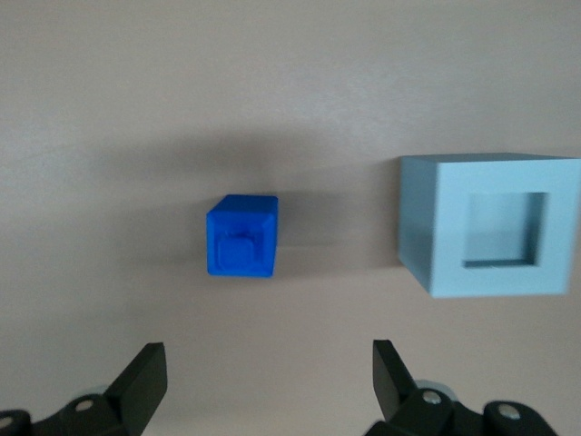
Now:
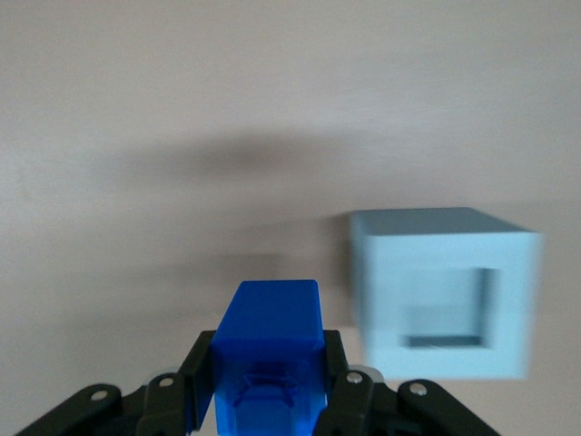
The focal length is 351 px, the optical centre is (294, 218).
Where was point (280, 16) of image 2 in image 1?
out of view
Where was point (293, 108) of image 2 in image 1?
[348, 57]
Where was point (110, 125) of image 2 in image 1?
[171, 72]
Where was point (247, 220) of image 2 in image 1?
[301, 165]
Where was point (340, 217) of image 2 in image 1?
[389, 162]
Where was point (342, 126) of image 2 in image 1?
[393, 75]
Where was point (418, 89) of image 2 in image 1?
[463, 40]
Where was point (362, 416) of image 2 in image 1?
on the gripper
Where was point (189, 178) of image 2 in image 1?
[246, 124]
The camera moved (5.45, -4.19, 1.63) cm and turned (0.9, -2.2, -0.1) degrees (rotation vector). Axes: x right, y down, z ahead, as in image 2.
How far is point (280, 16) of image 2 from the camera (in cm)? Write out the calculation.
Same point in image 1: out of view, so can't triangulate
Estimated depth ≈ 25.1 cm
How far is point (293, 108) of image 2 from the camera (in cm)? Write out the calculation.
Same point in image 1: (348, 57)
Lens distortion: small
Without the rotation = (348, 57) rotated by (-0.9, 2.2, 0.1) degrees = (362, 63)
Parallax in x = 362 − 293 = 69 px
Pixels from centre = 362 − 294 = 68 px
Depth = (focal length × move right − pixels from centre × move ahead) ÷ parallax = (351 × 5.45 − 68 × 1.63) ÷ 69 = (1912.95 − 110.84) ÷ 69 = 1802.11 ÷ 69 = 26.1 cm
